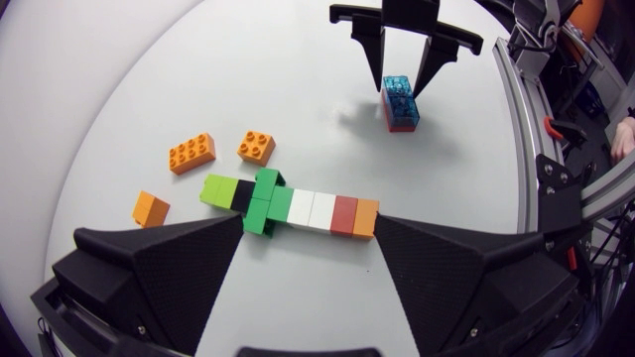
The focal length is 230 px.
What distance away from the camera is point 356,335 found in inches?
6.29

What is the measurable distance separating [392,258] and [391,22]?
158 mm

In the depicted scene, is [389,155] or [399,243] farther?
[389,155]

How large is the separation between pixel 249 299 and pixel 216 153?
0.179 meters

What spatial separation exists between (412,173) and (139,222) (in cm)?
32.6

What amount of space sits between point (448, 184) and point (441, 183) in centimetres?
1.0

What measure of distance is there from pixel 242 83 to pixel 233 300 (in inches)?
11.58

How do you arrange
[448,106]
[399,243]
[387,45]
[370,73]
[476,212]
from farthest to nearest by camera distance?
1. [387,45]
2. [370,73]
3. [448,106]
4. [476,212]
5. [399,243]

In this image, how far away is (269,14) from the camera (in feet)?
1.390

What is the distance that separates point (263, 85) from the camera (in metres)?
0.312

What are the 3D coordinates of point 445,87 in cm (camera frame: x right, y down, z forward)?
(20.0, -10.6, 26.7)

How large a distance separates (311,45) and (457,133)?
0.867 feet

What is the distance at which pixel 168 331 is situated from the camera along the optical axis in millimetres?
44

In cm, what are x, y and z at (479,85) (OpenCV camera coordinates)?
(27.1, -11.9, 26.2)

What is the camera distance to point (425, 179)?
0.217 metres

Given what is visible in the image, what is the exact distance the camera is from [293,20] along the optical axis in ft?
1.289

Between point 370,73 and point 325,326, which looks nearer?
point 325,326

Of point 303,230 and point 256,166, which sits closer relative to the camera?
point 303,230

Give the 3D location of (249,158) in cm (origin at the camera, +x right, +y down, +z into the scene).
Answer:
(-6.3, -0.4, 24.4)

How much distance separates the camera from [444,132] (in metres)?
0.237

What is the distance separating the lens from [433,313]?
0.181 ft

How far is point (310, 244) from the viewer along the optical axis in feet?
0.679

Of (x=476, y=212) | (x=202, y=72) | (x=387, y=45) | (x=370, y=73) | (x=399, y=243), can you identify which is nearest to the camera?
(x=399, y=243)
